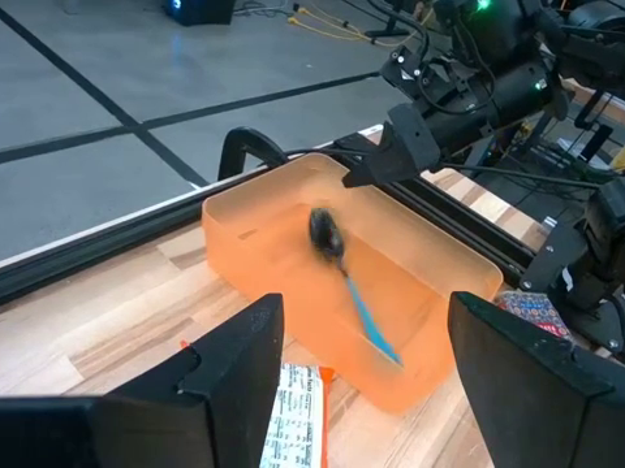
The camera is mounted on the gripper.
Tell me the depth offset from the spot at x=44, y=272 to the spot at x=491, y=280. Give it in centimeters. Number only.
6.8
Is the spot at x=513, y=157 nearer than 600 centimeters to the camera or not? True or false?
True
depth from camera for the spot at x=232, y=59
Give it in centimeters. Number only.
302.5
Report the depth value at the spot at x=262, y=81. Give it in centimeters. Number only.
286.8
Compare the depth of the spot at x=457, y=198 and the spot at x=179, y=278. Which is farther?
spot at x=457, y=198
